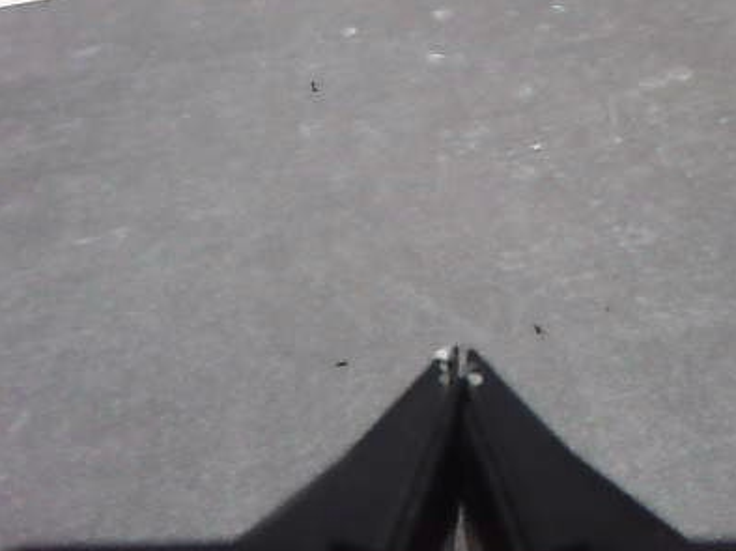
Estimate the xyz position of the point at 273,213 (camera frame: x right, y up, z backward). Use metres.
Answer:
(-0.044, 0.029, -0.404)

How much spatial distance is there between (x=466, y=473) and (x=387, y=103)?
1.262 feet

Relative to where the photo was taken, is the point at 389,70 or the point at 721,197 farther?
the point at 389,70

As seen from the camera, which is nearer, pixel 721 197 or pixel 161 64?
pixel 721 197

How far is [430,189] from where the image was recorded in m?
0.397

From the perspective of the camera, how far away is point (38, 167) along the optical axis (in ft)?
1.584

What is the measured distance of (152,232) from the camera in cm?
40.9

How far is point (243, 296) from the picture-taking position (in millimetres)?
357

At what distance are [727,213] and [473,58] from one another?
0.216 m

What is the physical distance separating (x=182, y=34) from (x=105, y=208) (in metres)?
0.228

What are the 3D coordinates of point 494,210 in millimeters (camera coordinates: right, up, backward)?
(56, 29, -375)

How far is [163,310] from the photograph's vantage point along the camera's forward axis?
0.359 metres

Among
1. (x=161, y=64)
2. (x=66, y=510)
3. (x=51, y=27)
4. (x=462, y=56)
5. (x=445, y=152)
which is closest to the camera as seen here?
(x=66, y=510)

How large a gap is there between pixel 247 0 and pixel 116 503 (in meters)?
0.466

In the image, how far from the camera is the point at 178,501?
0.280 metres

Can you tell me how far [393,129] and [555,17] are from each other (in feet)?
0.541

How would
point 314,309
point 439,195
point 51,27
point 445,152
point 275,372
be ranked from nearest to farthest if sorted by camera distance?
point 275,372, point 314,309, point 439,195, point 445,152, point 51,27

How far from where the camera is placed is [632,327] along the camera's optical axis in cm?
30.2

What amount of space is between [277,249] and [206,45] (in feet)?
0.871

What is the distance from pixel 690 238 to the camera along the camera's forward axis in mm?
334

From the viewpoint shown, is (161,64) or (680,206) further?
(161,64)

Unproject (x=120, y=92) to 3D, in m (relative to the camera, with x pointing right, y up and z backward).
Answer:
(-0.155, 0.116, -0.548)

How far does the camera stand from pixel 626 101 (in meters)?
0.434
